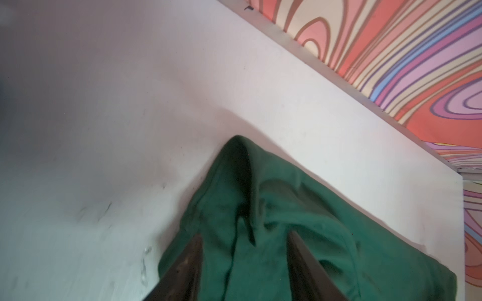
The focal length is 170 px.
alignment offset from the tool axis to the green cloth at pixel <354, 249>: 5.1 inches to the right and 3.8 inches down
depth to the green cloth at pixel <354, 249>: 7.6 inches
